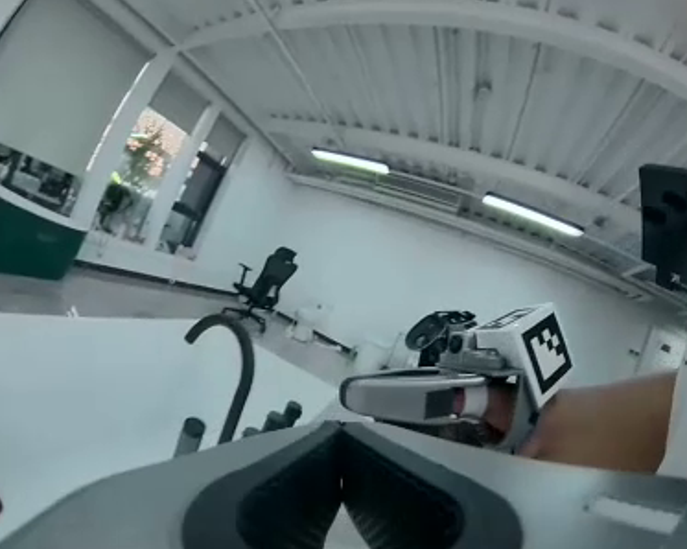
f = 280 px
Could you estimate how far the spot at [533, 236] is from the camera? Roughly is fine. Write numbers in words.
three hundred seventy-two centimetres

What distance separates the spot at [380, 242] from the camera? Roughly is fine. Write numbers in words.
four hundred thirty-nine centimetres

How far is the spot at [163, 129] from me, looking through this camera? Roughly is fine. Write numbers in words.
two hundred eighty-one centimetres

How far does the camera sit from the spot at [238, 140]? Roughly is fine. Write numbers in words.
three hundred ninety-two centimetres

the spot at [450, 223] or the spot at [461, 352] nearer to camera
the spot at [461, 352]

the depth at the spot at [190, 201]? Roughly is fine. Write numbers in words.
three hundred sixty-two centimetres

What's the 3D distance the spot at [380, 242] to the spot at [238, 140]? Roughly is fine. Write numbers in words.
two hundred seventy-four centimetres

